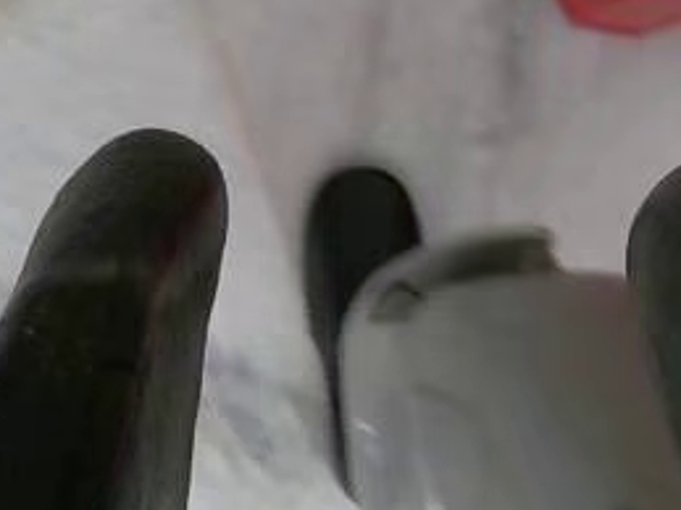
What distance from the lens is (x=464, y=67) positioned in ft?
2.02

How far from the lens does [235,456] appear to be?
651 millimetres

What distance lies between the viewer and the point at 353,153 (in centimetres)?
63.4

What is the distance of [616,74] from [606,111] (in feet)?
0.07

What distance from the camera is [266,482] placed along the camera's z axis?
2.144ft

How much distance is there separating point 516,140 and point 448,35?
0.07 metres

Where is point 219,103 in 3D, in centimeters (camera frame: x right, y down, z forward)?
(-7.2, -9.2, 62.7)

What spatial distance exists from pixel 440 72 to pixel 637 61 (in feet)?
0.38

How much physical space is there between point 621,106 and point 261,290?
24.1cm

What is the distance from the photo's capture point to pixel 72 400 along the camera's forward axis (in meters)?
0.07

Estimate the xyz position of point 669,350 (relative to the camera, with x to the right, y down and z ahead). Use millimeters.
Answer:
(30, 8, 95)

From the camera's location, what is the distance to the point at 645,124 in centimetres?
62.1

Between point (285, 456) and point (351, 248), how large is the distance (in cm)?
13.6

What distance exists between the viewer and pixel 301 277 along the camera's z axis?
0.64 m

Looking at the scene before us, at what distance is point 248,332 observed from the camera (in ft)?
2.11

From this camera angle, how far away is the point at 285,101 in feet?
2.06

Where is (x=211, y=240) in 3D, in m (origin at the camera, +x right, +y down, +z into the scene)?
(-0.012, -0.002, 0.098)
